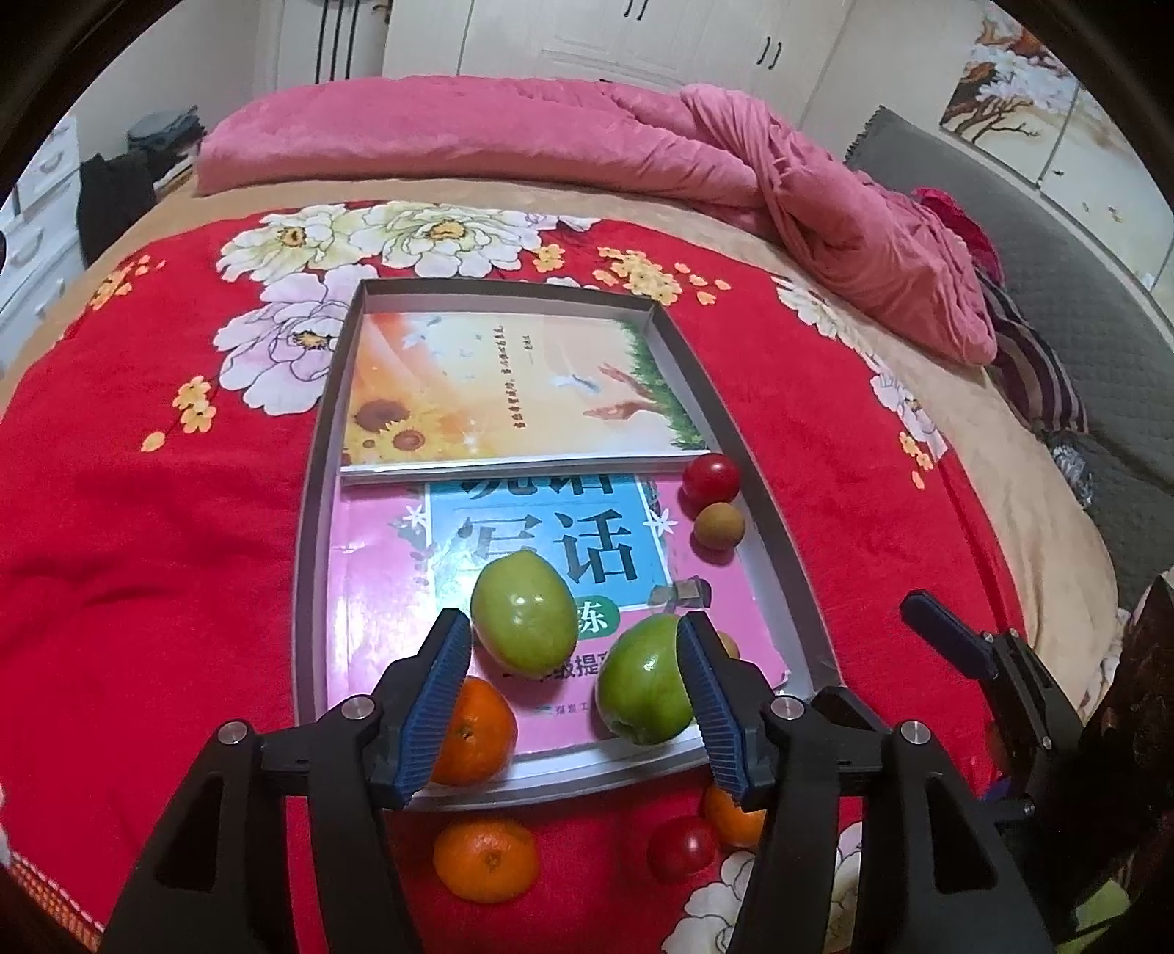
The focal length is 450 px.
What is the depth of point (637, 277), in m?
0.378
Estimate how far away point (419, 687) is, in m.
0.081
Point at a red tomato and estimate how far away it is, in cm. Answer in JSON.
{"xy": [682, 846], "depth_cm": 14.0}
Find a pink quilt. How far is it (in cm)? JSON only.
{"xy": [706, 147], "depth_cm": 56.8}
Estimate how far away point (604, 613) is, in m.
0.202
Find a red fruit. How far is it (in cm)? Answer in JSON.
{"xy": [711, 478], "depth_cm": 23.7}
